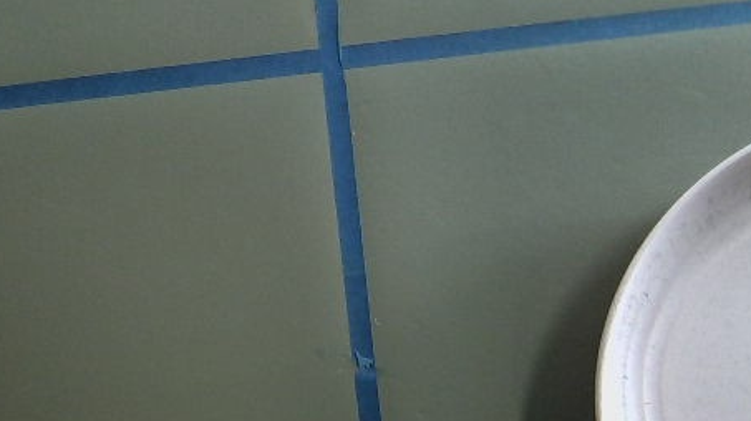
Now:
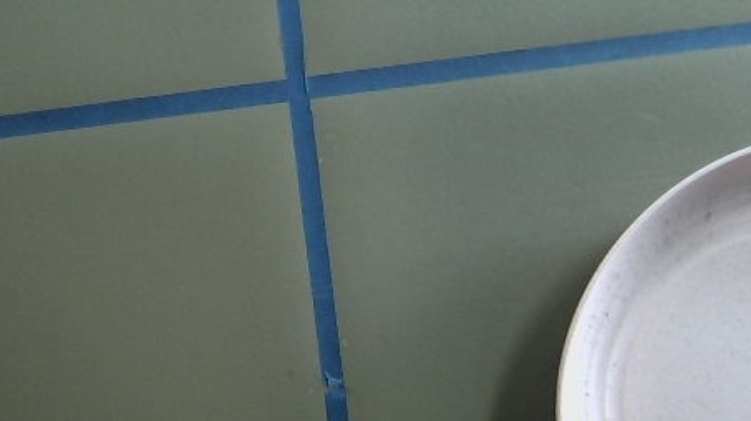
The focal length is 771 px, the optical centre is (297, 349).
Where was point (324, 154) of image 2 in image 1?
[357, 127]
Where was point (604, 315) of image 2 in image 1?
[644, 296]
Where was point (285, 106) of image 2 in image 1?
[318, 77]
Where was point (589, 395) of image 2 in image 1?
[627, 378]
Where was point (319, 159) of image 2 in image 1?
[352, 132]
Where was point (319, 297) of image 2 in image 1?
[350, 274]
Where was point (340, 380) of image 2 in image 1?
[371, 359]
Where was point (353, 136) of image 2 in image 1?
[388, 108]
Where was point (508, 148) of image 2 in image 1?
[547, 122]
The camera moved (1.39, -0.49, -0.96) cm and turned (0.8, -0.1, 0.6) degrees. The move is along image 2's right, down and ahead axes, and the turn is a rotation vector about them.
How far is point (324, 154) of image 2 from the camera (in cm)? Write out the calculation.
Match in image 1: (357, 127)
Lens distortion: small
With the camera's turn undone = (357, 127) rotated by (-0.8, 0.1, -0.6) degrees = (356, 138)
Parallax in x = 356 − 324 = 32 px
Pixels from centre = 356 − 297 = 59 px
Depth = (focal length × move right − pixels from centre × move ahead) / parallax = (771 × 1.39 − 59 × (-0.96)) / 32 = (1071.69 − (-56.64)) / 32 = 1128.33 / 32 = 35.3 cm
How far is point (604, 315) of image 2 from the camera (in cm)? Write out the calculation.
Match in image 1: (644, 296)
Lens distortion: small
With the camera's turn undone = (644, 296) rotated by (-0.8, 0.1, -0.6) degrees = (645, 303)
Parallax in x = 645 − 604 = 41 px
Pixels from centre = 645 − 297 = 348 px
Depth = (focal length × move right − pixels from centre × move ahead) / parallax = (771 × 1.39 − 348 × (-0.96)) / 41 = (1071.69 − (-334.08)) / 41 = 1405.77 / 41 = 34.3 cm
